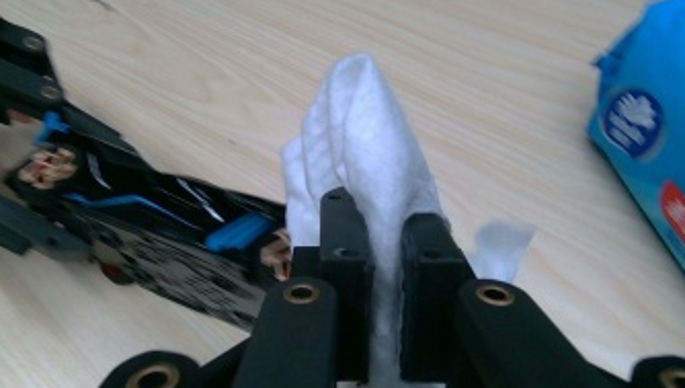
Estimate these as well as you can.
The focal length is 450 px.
Operator: Work out which of point [158, 11] and point [300, 325] is closer to the camera.
Robot: Pretty sure it's point [300, 325].
Operator: For point [236, 64] and point [446, 189], how much farther from the camera is the first?
Robot: Close to 69 millimeters.
Operator: Camera-to-point [677, 175] range?
Robot: It's roughly 170 millimeters from the lens.
